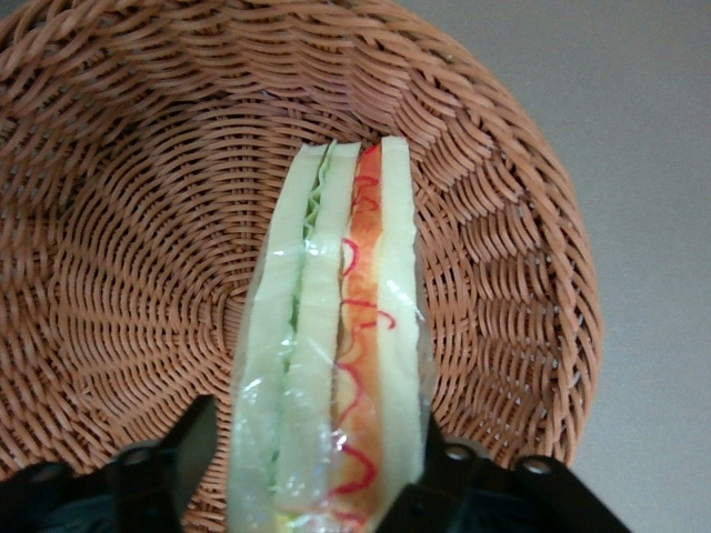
State how much farther from the camera the spot at column 602, row 242 is than the spot at column 170, row 503. Use inches. Answer in JSON.
=> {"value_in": 4.7}
Figure out whether the spot at column 358, row 351 or the spot at column 114, row 110 is nearer the camera. Answer in JSON.
=> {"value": "spot at column 358, row 351"}
Between the spot at column 358, row 351 and the spot at column 342, row 476, what's the distance (inches)? Answer in JSON.
=> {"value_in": 1.3}
quick check: the spot at column 80, row 515 or the spot at column 190, row 473 closer to cam? Answer in JSON.
=> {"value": "spot at column 80, row 515"}
